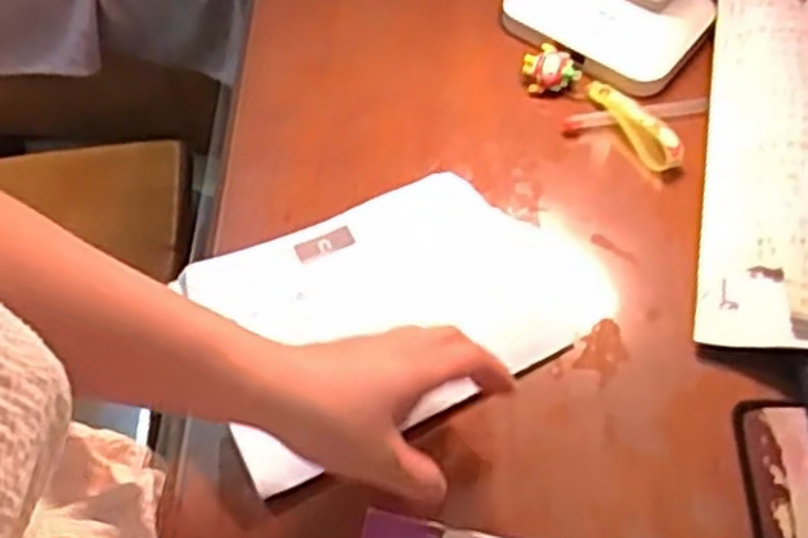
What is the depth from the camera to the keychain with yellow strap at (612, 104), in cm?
64.6
